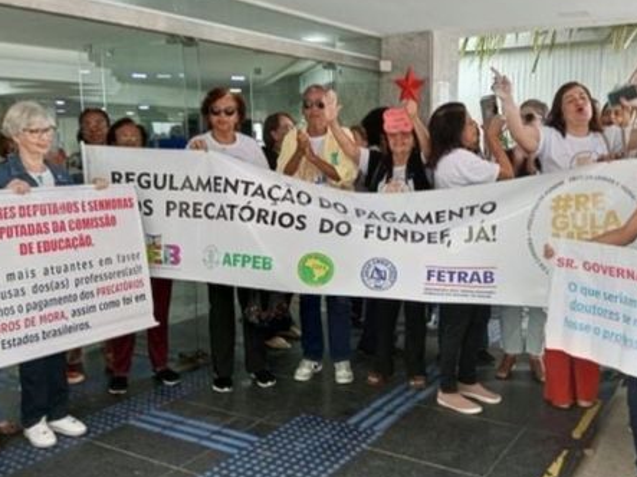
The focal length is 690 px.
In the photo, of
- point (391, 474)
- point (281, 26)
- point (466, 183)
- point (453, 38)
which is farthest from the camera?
point (453, 38)

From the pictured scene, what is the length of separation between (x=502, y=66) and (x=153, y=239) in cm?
686

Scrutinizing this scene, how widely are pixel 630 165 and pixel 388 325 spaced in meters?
1.42

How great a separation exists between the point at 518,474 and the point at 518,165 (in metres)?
1.65

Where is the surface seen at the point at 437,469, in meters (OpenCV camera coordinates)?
(0.48, 0.94, 2.78)

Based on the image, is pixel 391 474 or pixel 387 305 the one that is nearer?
pixel 391 474

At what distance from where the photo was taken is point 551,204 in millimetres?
3094

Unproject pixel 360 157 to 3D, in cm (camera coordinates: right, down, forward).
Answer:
(22, -43, 365)

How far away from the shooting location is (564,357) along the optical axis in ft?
11.1

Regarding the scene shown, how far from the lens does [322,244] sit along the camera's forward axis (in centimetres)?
342

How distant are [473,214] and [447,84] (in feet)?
14.0

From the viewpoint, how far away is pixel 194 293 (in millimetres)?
4520

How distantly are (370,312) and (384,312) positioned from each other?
0.51 meters

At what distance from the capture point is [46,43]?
215 inches

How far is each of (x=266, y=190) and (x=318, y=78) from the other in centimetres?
315

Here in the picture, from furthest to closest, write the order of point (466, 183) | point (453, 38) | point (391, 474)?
1. point (453, 38)
2. point (466, 183)
3. point (391, 474)

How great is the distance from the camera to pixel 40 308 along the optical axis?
303 centimetres

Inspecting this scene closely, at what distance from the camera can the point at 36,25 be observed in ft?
15.8

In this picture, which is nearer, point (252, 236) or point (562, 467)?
point (562, 467)

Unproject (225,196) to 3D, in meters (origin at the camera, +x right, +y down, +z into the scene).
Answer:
(-0.47, -0.21, 3.50)

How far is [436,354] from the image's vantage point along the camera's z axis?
427cm

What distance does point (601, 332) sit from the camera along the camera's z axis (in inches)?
102

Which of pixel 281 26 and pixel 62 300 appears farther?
pixel 281 26
